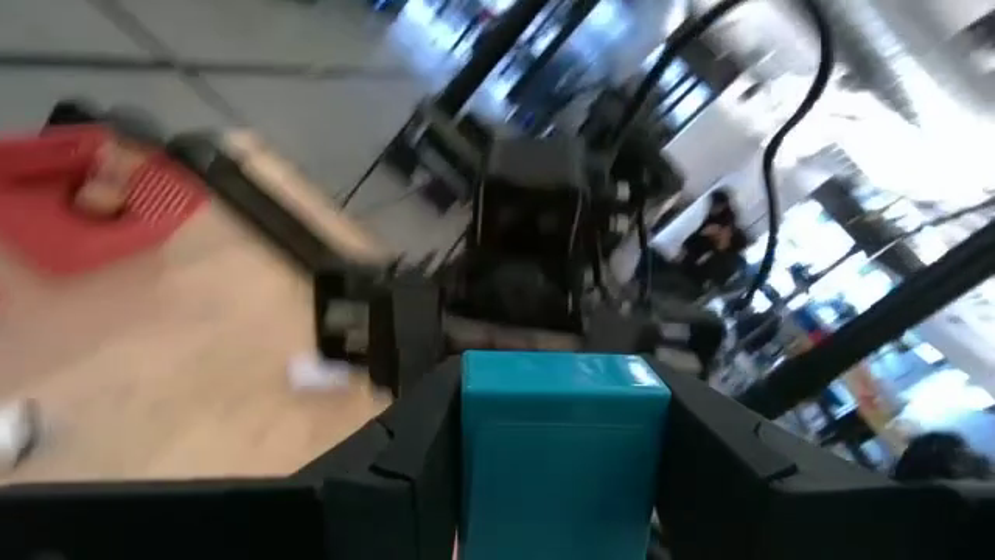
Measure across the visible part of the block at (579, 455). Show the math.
True size ~ 3.4 cm
Opposite edges: (462, 455), (658, 455)
Size in the image = 658 - 462 = 196 px
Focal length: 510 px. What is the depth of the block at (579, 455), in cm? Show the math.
Distance from the camera = focal length * true size / size in the image = 510 * 3.4 / 196 = 8.8 cm
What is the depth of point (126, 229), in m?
0.430
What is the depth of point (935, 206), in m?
3.552
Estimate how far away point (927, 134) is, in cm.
330.3
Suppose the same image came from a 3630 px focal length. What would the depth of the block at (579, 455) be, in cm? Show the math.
Distance from the camera = focal length * true size / size in the image = 3630 * 3.4 / 196 = 63.0 cm
